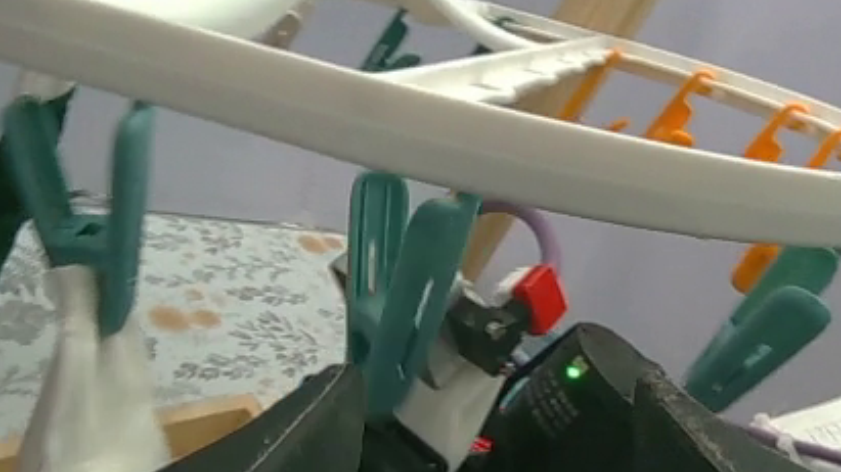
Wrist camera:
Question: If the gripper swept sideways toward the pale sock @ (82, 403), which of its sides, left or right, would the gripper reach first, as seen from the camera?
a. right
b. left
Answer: a

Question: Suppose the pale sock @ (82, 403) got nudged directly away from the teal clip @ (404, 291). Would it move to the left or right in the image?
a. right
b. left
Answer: b

